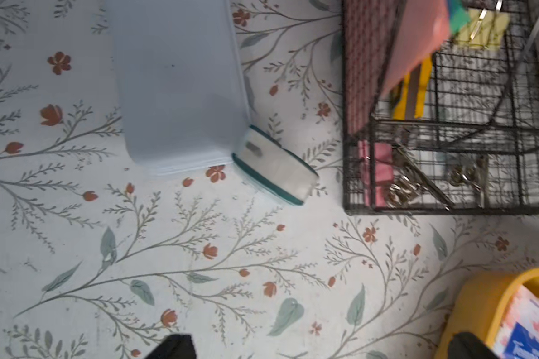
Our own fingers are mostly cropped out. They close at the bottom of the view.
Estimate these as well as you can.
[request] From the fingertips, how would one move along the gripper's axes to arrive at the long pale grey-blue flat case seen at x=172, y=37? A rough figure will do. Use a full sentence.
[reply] In the tool frame, the long pale grey-blue flat case seen at x=172, y=37 is offset from the fingertips by 107 millimeters to the left, 72 millimeters up and 187 millimeters forward.
